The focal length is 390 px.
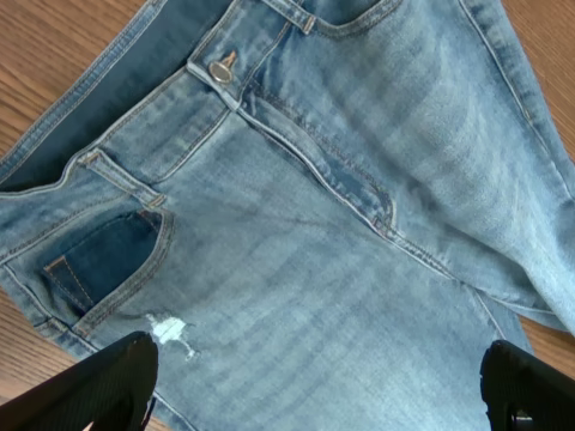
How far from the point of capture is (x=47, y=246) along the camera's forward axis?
25.5 centimetres

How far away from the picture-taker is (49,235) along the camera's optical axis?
0.833 ft

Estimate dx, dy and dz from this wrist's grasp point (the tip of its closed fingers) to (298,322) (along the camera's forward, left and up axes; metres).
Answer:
(0.196, -0.001, -0.046)

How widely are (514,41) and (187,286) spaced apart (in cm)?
31.8

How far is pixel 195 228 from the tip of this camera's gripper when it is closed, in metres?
0.192

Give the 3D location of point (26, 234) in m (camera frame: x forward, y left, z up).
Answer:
(0.250, 0.158, -0.011)

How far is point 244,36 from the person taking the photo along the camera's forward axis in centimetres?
27.0

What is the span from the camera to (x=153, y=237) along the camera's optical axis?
0.878ft

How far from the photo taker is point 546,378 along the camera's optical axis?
0.219 ft

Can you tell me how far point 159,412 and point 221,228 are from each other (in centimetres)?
13.6

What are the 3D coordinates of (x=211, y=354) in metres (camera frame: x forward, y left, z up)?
(0.280, 0.053, -0.099)

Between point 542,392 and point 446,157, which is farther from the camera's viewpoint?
point 446,157

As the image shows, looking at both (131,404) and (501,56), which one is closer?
(131,404)

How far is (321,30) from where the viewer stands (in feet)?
0.904

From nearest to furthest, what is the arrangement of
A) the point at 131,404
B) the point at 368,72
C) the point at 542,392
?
the point at 542,392 → the point at 131,404 → the point at 368,72

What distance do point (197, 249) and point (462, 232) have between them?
0.672ft

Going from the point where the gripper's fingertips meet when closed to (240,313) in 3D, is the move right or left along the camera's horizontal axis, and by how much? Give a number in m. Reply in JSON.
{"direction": "left", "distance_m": 0.041}

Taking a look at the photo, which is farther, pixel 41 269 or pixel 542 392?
pixel 41 269

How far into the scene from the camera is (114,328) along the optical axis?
0.872ft

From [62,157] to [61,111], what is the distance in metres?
0.028

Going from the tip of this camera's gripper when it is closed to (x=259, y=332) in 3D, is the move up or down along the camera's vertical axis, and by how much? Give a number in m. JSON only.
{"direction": "down", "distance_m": 0.051}

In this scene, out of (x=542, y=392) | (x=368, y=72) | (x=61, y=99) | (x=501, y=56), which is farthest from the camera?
(x=501, y=56)

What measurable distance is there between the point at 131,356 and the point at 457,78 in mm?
285

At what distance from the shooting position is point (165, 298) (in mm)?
271

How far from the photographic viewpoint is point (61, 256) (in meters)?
0.260

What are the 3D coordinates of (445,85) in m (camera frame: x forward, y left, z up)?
(0.273, -0.115, 0.095)

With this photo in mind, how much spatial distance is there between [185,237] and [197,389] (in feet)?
0.356
